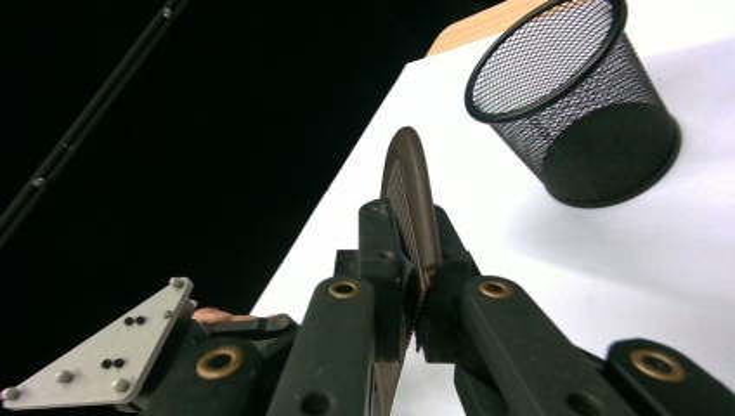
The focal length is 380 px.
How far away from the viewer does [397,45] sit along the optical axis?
4.780ft

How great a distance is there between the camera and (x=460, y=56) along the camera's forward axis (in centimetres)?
48.6

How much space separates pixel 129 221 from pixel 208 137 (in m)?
0.322

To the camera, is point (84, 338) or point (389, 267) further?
point (84, 338)

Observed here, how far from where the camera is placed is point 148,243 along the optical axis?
1.079m

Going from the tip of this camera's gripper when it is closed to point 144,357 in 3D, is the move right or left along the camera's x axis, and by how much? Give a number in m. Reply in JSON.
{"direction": "left", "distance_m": 0.111}

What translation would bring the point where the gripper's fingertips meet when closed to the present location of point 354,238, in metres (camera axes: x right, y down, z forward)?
(-0.022, 0.026, 0.328)

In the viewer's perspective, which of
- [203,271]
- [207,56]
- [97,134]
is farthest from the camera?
[203,271]

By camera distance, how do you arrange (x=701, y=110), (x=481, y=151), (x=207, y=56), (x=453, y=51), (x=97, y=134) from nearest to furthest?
(x=701, y=110) → (x=481, y=151) → (x=453, y=51) → (x=97, y=134) → (x=207, y=56)

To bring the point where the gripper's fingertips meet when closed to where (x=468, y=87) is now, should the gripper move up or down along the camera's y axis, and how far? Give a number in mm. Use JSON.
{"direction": "up", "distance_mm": 85}

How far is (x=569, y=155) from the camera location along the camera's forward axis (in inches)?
8.19

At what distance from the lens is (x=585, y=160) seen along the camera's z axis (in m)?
0.209

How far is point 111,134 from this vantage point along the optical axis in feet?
3.272

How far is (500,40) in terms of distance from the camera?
238 millimetres

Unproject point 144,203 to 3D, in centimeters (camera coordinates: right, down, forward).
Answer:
(-62.6, -1.4, 105.9)

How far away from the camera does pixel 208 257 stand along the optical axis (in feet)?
3.840

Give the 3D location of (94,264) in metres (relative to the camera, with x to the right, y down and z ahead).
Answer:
(-0.742, 0.152, 1.020)

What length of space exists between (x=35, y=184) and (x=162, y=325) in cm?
105.3

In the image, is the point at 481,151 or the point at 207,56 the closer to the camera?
the point at 481,151

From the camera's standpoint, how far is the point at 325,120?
51.99 inches

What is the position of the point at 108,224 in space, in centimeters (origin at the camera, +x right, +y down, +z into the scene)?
(-70.5, 4.3, 102.3)

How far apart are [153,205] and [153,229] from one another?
71 mm

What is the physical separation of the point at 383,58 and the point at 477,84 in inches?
50.64

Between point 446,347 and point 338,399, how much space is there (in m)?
0.041

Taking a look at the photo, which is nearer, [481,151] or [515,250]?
[515,250]

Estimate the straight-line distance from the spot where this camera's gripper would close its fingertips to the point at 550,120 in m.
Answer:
0.127

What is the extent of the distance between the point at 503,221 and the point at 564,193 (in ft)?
0.180
